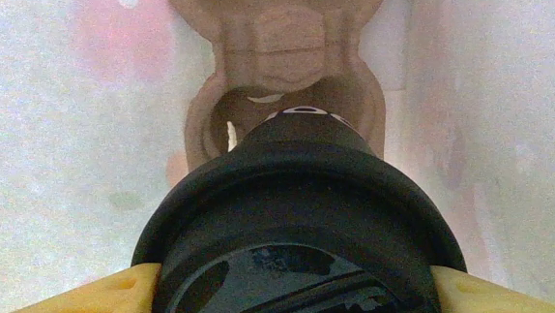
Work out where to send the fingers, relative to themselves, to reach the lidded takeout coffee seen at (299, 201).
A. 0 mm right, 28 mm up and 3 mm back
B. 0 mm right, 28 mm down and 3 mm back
A
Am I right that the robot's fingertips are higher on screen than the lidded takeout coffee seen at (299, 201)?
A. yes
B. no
B
